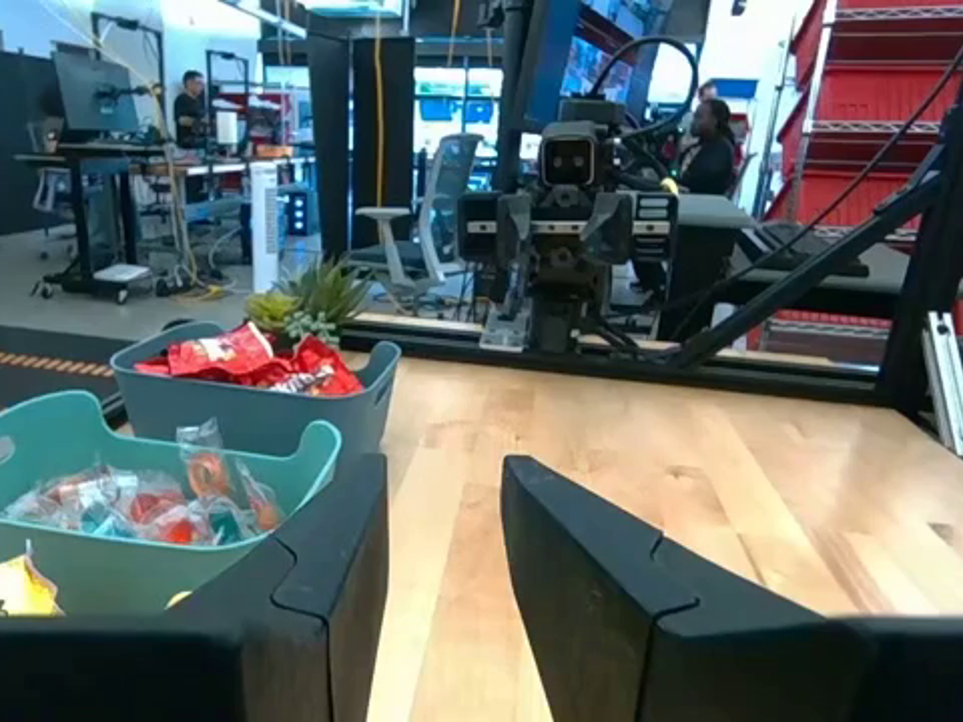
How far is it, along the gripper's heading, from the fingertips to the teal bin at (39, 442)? Roughly 0.262 meters.
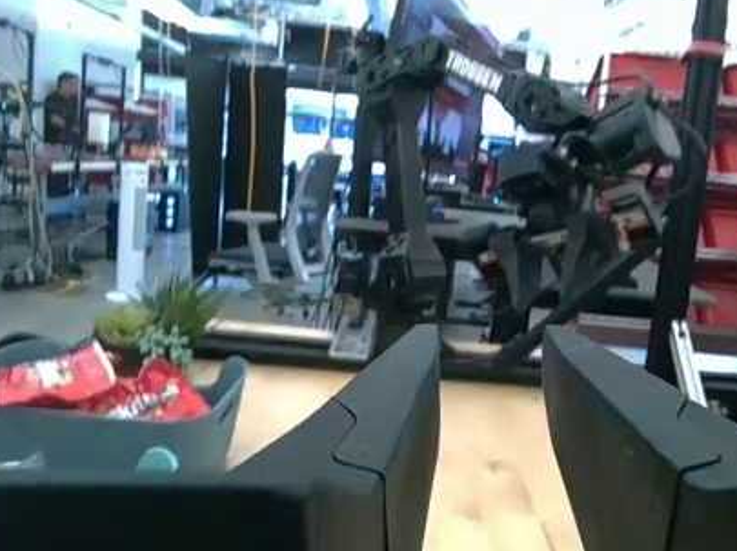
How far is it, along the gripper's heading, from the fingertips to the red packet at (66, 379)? Roughly 0.265 meters.
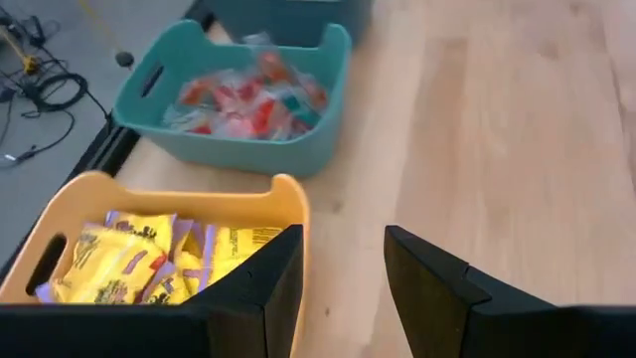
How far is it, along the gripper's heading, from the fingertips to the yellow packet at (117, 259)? Roughly 0.116 meters.
